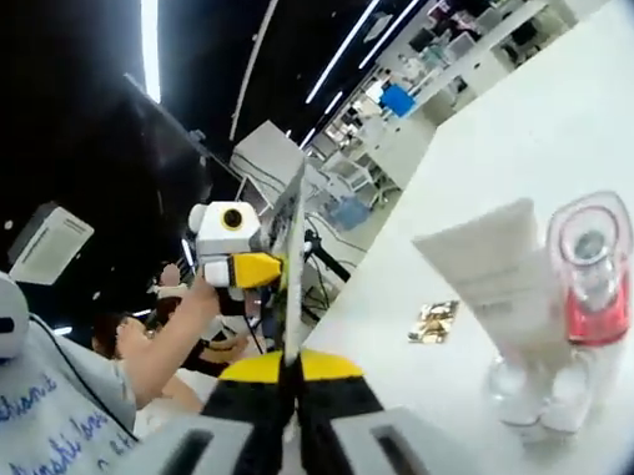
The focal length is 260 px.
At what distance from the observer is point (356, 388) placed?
0.080 meters

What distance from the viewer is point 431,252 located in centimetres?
10.5

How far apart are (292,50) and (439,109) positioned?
236.1cm

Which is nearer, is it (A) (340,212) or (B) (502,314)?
(B) (502,314)

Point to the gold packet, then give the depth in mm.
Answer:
(434, 321), 308 mm

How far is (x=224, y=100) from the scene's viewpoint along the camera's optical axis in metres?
3.065

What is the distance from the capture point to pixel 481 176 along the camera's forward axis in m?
0.451

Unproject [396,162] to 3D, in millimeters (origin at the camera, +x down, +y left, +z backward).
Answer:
(-840, -909, -2797)

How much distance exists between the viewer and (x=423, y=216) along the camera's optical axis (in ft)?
1.852

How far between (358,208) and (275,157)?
1.956 metres

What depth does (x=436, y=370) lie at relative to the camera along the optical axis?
9.51 inches

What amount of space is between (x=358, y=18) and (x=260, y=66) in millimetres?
2206

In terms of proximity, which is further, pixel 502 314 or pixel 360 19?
pixel 360 19

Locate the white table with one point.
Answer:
(543, 110)

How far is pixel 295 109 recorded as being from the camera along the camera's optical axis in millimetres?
5085

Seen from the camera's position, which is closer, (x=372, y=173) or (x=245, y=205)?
(x=245, y=205)

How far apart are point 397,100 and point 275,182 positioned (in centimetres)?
261.8

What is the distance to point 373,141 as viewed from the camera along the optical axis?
2.864 metres

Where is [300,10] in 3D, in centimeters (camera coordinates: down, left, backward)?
(-298.4, 13.4, -247.7)

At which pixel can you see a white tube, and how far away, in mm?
[503,288], 85 mm

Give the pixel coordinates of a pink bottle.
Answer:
(588,269)
